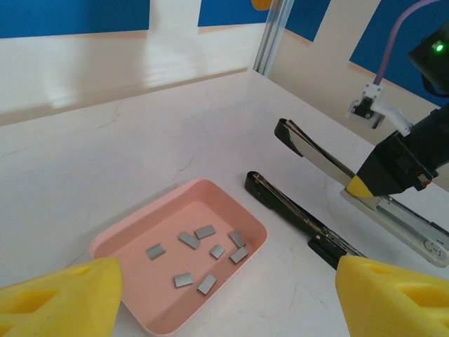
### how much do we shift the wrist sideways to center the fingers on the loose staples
left 1.2 in

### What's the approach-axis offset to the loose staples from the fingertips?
9.1 in

